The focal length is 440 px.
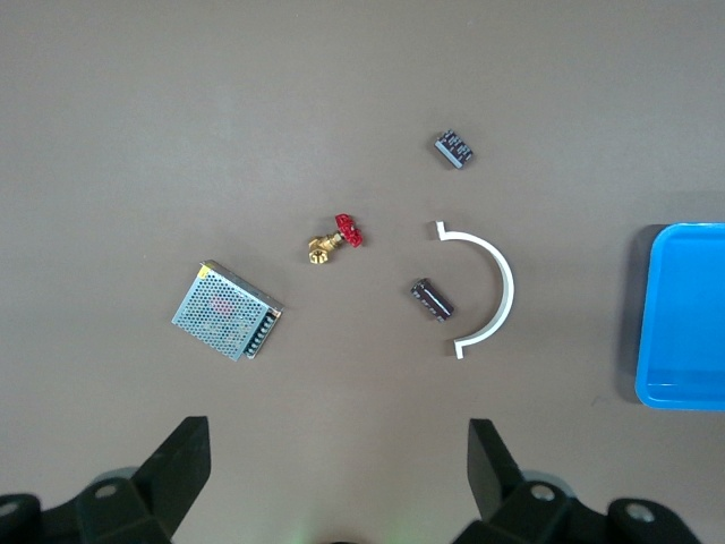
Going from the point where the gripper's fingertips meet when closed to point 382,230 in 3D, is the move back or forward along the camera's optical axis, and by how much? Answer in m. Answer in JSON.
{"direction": "forward", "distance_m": 0.463}

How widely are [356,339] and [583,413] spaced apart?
362mm

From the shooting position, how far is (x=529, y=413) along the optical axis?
662 mm

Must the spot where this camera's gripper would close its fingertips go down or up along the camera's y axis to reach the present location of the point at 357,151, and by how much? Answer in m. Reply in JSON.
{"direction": "up", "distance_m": 0.237}

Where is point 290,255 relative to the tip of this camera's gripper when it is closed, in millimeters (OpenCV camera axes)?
(-99, -93, 474)

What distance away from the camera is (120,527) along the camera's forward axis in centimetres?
8.6

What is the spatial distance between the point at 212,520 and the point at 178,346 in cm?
30.2

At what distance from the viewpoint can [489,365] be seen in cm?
65.3

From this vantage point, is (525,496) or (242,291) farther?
(242,291)

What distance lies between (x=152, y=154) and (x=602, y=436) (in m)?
0.786

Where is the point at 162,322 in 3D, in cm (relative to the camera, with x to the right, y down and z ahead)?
(-30.9, 6.9, 66.4)

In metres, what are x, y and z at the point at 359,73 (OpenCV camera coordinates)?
(-0.009, -0.276, 0.592)

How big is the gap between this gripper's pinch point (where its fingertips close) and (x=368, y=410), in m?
0.529

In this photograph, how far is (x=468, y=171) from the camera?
608mm

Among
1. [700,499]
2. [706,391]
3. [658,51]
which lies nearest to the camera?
[658,51]

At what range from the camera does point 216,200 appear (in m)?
0.629

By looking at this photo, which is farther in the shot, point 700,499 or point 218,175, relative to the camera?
point 700,499

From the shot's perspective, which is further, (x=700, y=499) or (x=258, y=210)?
(x=700, y=499)

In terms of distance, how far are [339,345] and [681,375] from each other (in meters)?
0.506

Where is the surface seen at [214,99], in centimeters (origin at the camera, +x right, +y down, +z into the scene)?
(-21.0, -24.7, 60.6)

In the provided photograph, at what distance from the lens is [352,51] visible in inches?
23.17

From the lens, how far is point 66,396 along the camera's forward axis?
692mm

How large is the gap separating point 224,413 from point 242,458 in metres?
0.081

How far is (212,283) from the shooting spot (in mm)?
615

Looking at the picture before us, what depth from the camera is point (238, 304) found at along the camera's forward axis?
621mm

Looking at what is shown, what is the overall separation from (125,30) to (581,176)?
658 mm

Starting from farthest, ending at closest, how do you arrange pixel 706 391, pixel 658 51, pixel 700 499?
1. pixel 700 499
2. pixel 706 391
3. pixel 658 51
